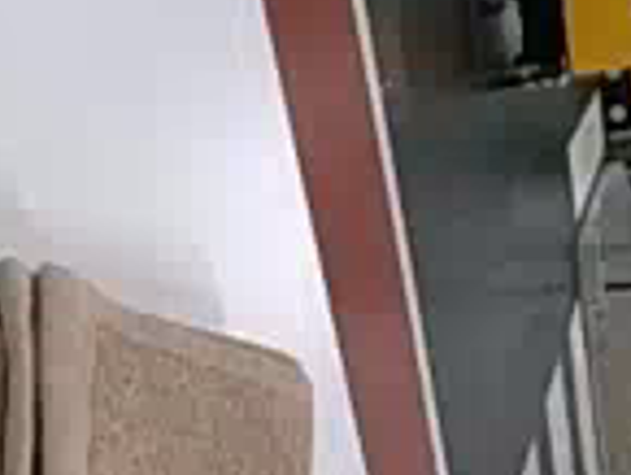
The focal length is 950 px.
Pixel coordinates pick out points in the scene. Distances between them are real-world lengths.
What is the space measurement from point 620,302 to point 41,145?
819.4 centimetres

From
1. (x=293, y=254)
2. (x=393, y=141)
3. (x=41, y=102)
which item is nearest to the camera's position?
(x=41, y=102)

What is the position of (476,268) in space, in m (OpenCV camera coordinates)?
(0.705, 0.143, 4.252)

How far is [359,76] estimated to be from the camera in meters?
3.111

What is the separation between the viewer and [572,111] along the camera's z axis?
702.3 centimetres

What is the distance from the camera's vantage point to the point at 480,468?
161.53 inches

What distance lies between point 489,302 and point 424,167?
0.992 m

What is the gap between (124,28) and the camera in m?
0.355

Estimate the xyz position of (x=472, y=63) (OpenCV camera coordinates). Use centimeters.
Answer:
(70.5, -78.6, 444.2)

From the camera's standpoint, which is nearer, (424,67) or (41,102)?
(41,102)

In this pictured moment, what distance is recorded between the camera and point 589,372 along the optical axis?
21.831 feet

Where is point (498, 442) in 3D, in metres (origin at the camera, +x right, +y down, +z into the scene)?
(0.839, 0.952, 4.377)

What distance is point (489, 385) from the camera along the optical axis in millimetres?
4305

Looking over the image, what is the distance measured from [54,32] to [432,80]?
361.5 centimetres

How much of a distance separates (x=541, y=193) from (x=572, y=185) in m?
1.069

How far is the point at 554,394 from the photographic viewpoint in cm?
556.1

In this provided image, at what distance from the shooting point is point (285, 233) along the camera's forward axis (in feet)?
1.524

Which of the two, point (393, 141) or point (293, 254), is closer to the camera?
point (293, 254)

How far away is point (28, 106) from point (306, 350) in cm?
21.7

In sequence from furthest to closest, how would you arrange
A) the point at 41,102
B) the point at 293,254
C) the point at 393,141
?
the point at 393,141
the point at 293,254
the point at 41,102

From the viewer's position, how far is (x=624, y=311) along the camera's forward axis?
821.4 cm

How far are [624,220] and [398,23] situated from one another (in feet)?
17.541
